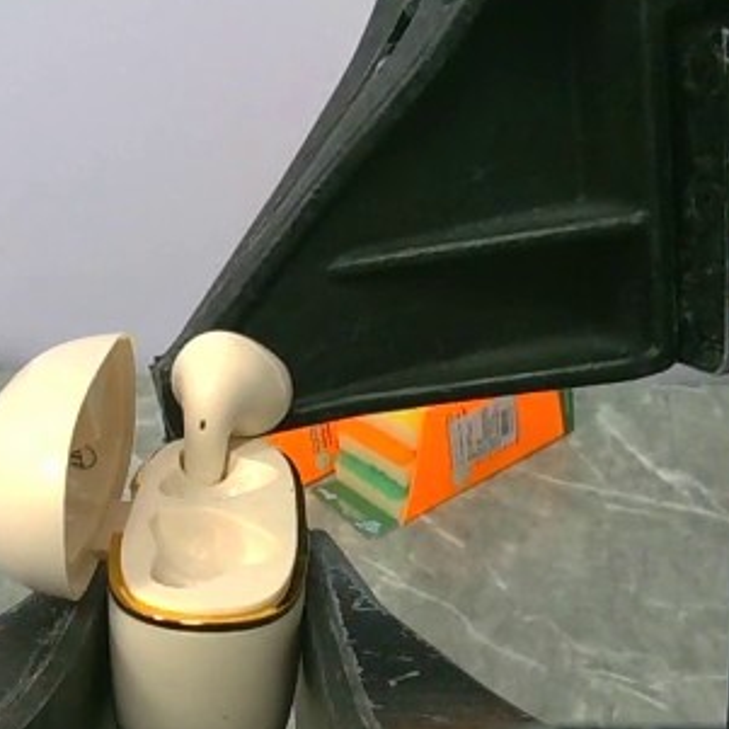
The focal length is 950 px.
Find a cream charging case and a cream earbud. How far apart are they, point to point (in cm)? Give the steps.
Cream charging case: pixel (204, 558), depth ~ 11.4 cm
Cream earbud: pixel (231, 383), depth ~ 13.3 cm
Offset across the image ~ 2.2 cm
Depth offset = 13.3 - 11.4 = 1.9 cm
Straight-line distance = sqrt(offset across the image**2 + depth offset**2) = sqrt(2.2**2 + 1.9**2) = 2.9 cm
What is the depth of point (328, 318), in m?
0.150
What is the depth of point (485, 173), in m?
0.144
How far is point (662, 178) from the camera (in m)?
0.137
